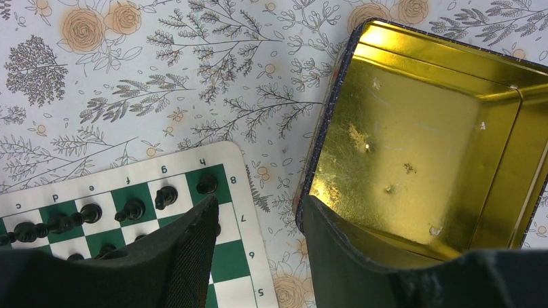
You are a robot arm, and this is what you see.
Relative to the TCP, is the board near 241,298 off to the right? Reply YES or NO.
NO
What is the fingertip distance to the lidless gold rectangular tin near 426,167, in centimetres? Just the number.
19.2
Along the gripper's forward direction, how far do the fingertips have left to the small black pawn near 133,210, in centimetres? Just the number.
5.9
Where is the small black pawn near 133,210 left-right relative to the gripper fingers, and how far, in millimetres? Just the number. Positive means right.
-118
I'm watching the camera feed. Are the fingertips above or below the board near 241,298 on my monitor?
above
